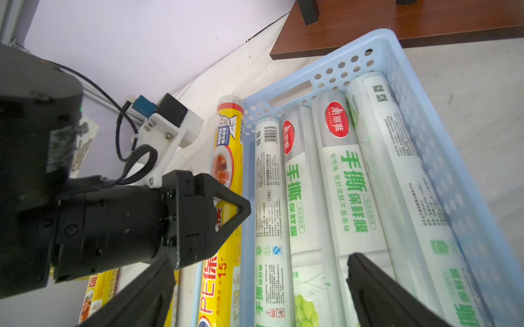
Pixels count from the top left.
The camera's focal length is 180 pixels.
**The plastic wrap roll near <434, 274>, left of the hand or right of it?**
right

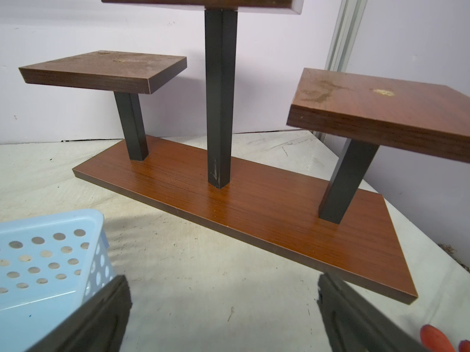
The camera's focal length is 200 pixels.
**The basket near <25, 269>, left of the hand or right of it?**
left

